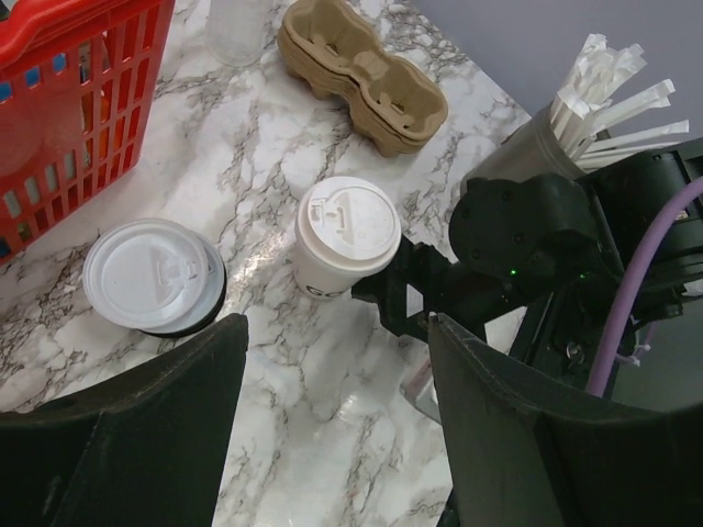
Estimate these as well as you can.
> vertically in the picture, does the red basket seen at [79, 59] go down or up to reach the lid seen at [145, 271]?
down
> Suppose the lid seen at [145, 271] doesn't move. Would the red basket seen at [79, 59] have to travel farther from the camera or closer to the camera to reach it?
farther
> Relative to the red basket seen at [79, 59], is the gripper on the left side? Answer yes or no.
no
> Which direction in the image should the lid seen at [145, 271] move to be in line with the gripper? Say right or left.
right
